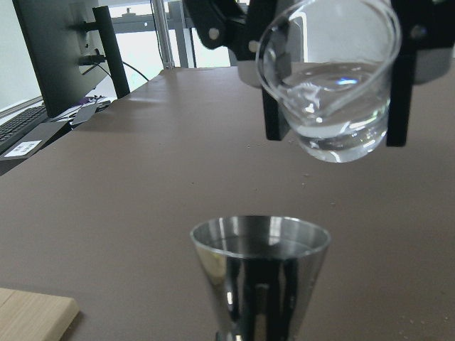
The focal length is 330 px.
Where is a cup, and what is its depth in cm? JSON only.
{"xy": [328, 52], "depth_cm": 11.3}
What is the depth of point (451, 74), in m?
0.856
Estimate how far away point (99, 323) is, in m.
0.289
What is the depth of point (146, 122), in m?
0.739
